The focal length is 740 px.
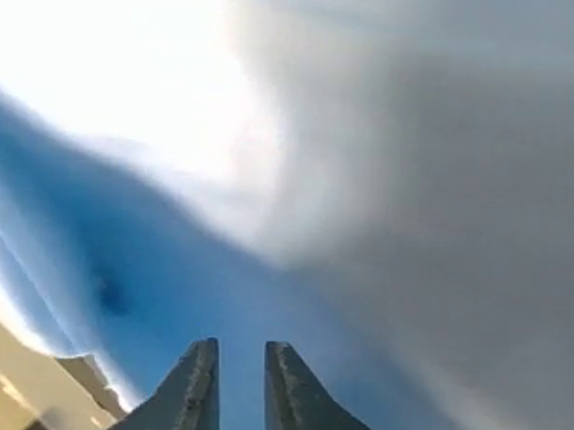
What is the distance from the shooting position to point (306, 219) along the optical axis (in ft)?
0.459

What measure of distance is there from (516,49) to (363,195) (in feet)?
0.139

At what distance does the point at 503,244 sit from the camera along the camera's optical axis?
0.107m

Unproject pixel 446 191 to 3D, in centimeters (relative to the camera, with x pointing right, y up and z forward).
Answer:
(2.3, 0.3, 11.0)

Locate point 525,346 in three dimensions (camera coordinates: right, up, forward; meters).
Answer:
(0.037, -0.021, 0.116)

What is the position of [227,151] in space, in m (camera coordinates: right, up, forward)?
(-0.012, 0.012, 0.147)

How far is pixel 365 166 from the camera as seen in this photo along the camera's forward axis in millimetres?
120

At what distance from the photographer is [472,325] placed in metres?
0.122

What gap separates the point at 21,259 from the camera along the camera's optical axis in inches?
7.57

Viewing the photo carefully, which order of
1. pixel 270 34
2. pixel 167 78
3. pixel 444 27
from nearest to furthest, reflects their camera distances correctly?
pixel 444 27 < pixel 270 34 < pixel 167 78

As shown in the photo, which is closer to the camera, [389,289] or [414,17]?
[414,17]

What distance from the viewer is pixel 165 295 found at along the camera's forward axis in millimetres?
192

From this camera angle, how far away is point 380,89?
0.108 meters

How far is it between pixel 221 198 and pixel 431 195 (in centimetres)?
5.9

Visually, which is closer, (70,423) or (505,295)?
(505,295)

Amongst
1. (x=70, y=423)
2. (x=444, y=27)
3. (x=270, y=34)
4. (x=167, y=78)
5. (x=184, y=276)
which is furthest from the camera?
(x=70, y=423)

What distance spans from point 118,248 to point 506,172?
0.402ft

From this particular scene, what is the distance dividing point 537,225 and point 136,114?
9.6 centimetres

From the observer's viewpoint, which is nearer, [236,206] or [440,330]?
[440,330]

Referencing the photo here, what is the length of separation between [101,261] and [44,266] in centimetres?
1.5

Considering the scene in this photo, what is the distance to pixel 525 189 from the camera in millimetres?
99

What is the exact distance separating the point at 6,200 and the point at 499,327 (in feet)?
0.442

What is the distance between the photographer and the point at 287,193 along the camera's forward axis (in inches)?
5.51
